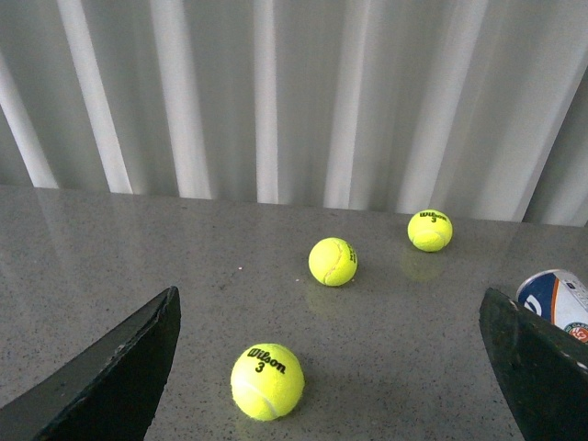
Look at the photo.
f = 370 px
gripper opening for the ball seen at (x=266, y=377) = 6.7 cm
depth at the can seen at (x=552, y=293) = 36.3 cm
